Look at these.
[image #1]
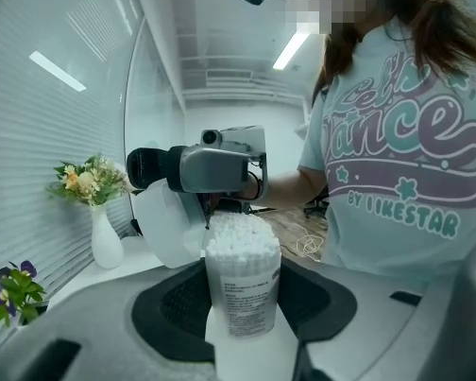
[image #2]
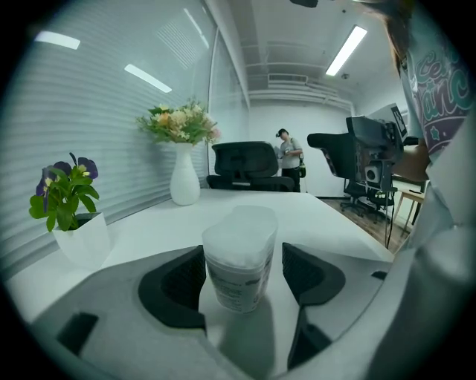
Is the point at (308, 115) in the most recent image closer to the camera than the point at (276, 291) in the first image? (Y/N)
N
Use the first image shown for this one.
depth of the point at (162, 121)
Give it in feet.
4.3
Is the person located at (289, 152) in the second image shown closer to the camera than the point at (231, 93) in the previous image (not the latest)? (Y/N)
Y
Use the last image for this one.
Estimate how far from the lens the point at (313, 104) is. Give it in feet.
7.1
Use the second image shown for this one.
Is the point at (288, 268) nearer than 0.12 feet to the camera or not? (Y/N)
N
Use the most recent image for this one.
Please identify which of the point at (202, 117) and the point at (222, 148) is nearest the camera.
point at (202, 117)
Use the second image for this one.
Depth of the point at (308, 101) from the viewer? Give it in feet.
7.1
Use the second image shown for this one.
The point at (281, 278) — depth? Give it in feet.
0.3
